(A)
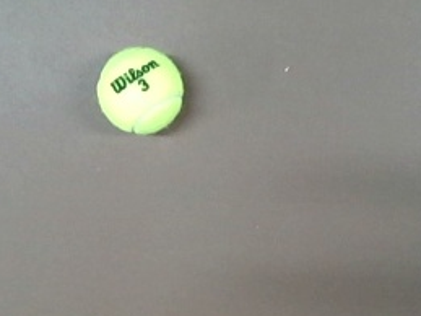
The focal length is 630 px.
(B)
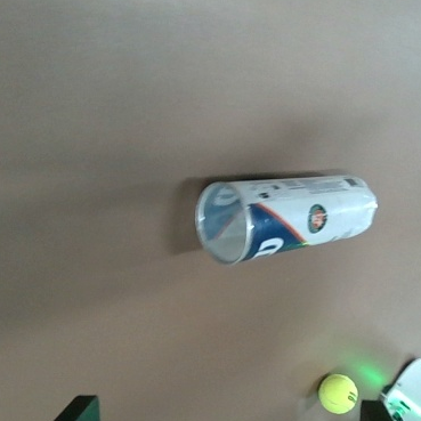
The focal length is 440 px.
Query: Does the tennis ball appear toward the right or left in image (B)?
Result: right
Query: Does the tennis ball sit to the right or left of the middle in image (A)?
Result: left
